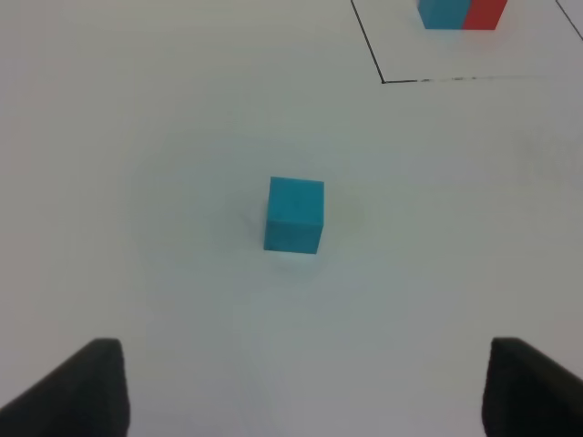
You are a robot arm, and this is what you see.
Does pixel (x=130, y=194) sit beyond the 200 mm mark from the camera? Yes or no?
yes
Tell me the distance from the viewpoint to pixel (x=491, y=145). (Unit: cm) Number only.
48.5
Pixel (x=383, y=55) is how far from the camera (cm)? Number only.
53.7
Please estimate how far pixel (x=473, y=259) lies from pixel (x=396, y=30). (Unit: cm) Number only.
27.0
